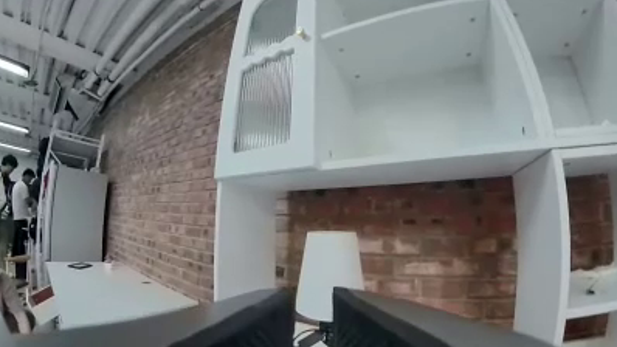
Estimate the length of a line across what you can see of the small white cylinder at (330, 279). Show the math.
Actual span ≈ 17.9 cm
Opposite edges: (327, 319), (335, 231)
Span in pixels = √((335 − 327)² + (319 − 231)²) = 88 px
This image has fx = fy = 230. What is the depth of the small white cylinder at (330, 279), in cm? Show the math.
Distance = focal length × actual span / span in pixels = 230 × 17.9 / 88 = 46.8 cm
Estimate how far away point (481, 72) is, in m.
0.546
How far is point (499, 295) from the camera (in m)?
0.488
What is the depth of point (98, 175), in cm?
180.2
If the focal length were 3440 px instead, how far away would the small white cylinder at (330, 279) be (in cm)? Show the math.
Distance = focal length × actual span / span in pixels = 3440 × 17.9 / 88 = 699.7 cm
